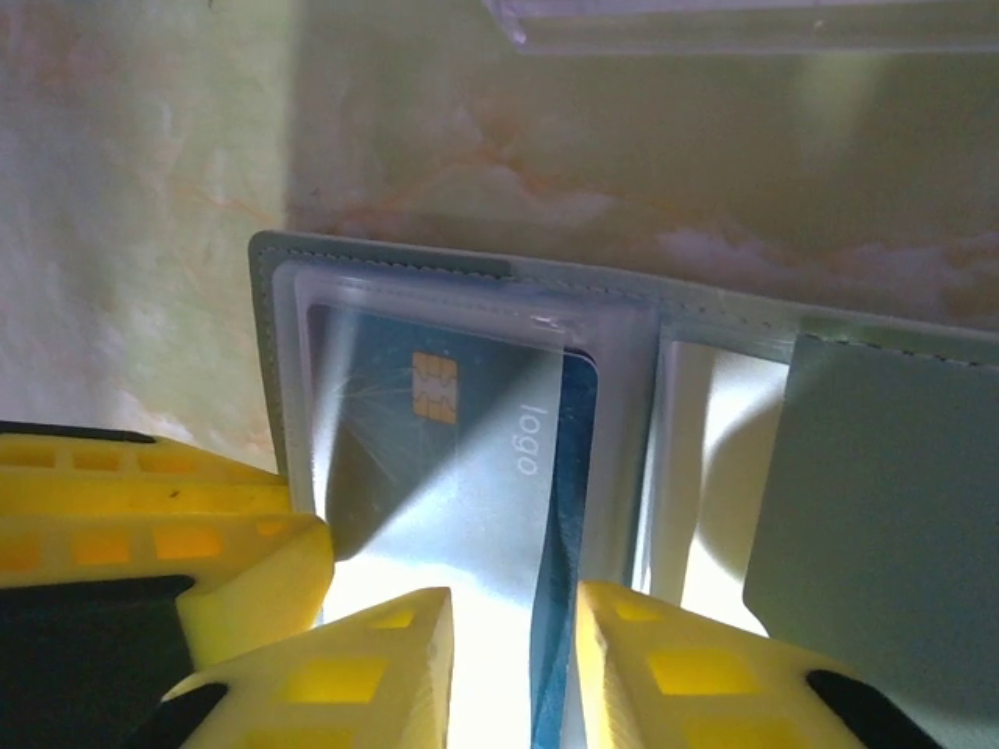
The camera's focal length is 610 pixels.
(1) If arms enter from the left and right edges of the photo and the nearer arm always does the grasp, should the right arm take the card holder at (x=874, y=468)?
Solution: Yes.
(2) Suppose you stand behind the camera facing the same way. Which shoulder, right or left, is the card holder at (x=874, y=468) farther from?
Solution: Left.
